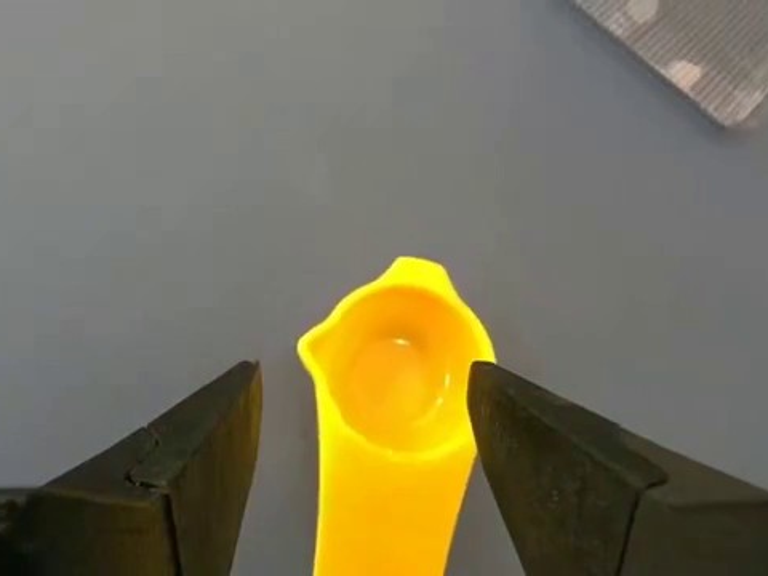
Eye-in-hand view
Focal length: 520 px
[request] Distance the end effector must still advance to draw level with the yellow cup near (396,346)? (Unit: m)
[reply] 0.051m from the fingertips.
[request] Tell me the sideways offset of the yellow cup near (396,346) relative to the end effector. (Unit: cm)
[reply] 1.4cm to the right or so.
